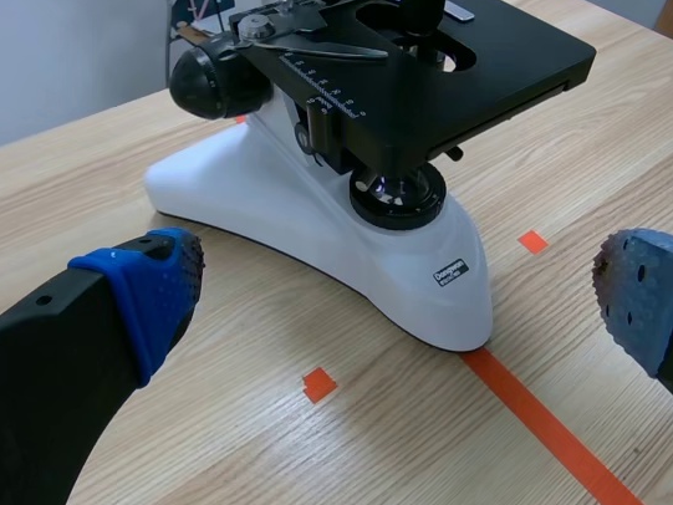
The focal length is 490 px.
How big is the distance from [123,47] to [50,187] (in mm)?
1042

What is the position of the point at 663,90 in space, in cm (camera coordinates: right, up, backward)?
(38.5, 19.2, -55.4)

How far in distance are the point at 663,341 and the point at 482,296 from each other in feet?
0.770

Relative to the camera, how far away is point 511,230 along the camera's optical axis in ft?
1.355

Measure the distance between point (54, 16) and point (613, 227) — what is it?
128.8 cm

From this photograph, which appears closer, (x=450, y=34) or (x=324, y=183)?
(x=450, y=34)

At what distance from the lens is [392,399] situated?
1.050 ft

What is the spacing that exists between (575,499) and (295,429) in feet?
0.565

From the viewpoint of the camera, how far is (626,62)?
0.594 meters

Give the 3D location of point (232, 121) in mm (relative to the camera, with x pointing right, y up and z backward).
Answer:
(-108, 137, -514)

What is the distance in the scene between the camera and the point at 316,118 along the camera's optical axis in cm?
22.1

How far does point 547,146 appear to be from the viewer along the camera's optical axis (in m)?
0.487

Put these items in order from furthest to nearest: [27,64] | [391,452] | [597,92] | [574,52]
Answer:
[27,64]
[597,92]
[391,452]
[574,52]

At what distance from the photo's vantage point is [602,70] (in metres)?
0.581

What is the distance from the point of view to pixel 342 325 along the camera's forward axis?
35.7cm

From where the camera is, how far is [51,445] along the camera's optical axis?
0.075m

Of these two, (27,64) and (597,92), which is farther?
(27,64)

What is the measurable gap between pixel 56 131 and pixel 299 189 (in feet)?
1.007

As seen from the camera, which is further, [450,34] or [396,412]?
[396,412]

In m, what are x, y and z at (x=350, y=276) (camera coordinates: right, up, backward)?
(0.010, -0.017, -0.347)

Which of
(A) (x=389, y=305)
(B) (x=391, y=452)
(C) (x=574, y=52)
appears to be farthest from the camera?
(A) (x=389, y=305)

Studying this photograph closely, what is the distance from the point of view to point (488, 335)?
1.082 feet

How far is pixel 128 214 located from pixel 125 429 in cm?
19.5
